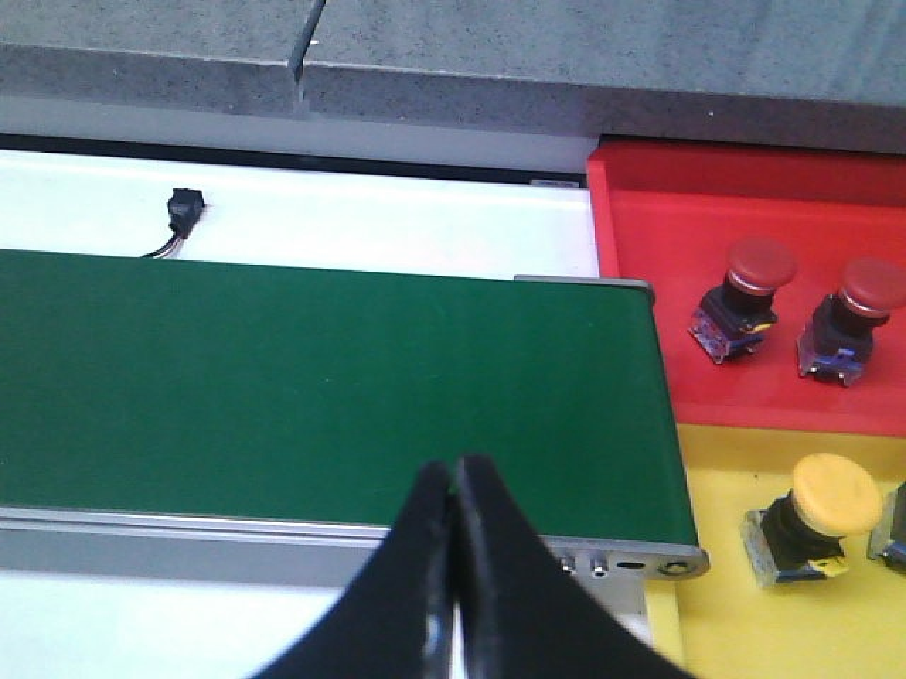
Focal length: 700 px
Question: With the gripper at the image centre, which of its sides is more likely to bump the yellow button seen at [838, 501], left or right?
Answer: Right.

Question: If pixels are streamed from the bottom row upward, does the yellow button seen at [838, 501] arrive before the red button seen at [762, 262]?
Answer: Yes.

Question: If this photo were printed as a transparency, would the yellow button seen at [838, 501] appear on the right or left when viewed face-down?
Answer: Left.

